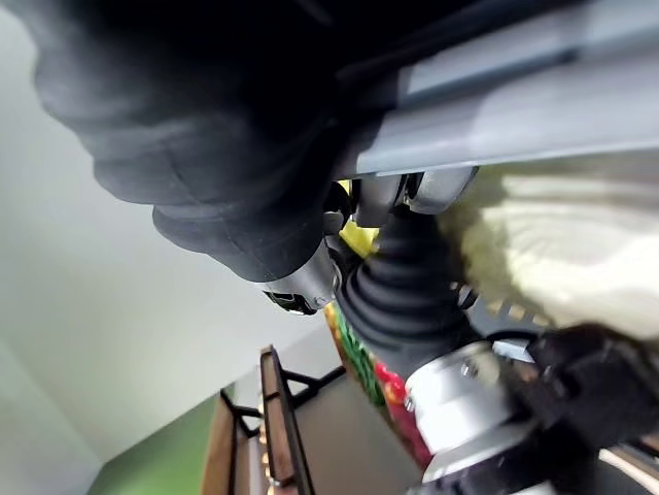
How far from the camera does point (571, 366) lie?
15.0 centimetres

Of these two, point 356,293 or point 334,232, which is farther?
point 356,293

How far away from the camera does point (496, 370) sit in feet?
0.569

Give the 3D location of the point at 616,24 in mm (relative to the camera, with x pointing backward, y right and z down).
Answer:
(-41, 41, -32)

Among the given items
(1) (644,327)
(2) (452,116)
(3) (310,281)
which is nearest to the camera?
(2) (452,116)

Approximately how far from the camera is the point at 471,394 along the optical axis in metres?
0.168

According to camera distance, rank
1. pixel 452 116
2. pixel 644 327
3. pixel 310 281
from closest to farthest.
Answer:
pixel 452 116 → pixel 310 281 → pixel 644 327

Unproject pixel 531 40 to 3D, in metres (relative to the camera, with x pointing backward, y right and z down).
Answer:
(-0.048, 0.033, -0.034)

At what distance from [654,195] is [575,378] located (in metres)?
0.090

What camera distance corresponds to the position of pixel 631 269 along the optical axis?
14.7 cm

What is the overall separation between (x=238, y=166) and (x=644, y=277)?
0.192 meters

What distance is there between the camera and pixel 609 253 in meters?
0.151

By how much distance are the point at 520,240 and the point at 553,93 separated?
5.89 inches

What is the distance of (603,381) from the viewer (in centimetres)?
14.4

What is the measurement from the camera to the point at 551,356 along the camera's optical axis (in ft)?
0.515

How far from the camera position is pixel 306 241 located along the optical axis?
7.5 cm

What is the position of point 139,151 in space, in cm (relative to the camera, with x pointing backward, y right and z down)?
(-5.0, -2.9, -1.7)

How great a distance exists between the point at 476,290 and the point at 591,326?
0.206 feet

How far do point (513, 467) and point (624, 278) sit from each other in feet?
0.351

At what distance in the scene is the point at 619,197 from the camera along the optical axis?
0.138 metres

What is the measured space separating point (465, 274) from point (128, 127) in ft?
0.700

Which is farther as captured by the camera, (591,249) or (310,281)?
(591,249)

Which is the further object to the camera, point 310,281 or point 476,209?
point 476,209
